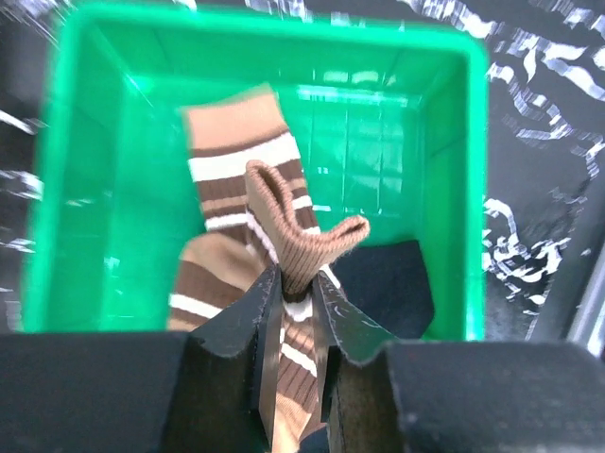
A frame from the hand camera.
Q1. Would the gripper have to move left or right to meet the brown-and-cream striped sock at pixel 237,189? Reply in plain English.
A1. Going by the photo, left.

Q2. Would the gripper have to move left or right to meet the green bin at pixel 444,189? Reply in plain English.
A2. Going by the photo, right.

Q3. Would the gripper have to move left or right to meet the dark sock at pixel 388,284? Reply in plain English.
A3. Going by the photo, right.

